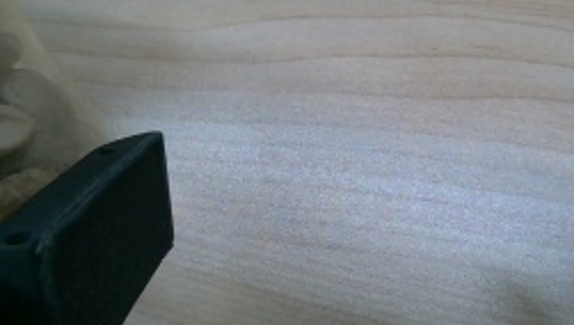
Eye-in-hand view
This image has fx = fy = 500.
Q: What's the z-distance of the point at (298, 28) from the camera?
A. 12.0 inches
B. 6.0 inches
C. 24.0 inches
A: B.
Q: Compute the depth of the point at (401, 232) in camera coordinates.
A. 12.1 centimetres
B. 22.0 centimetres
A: A.
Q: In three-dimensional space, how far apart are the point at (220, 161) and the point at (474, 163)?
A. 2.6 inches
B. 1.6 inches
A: A.
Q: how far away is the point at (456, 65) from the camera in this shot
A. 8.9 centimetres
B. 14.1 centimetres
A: B.
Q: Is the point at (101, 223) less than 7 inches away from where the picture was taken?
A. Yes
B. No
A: A.
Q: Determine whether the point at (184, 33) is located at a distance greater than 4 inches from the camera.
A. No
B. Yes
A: B.
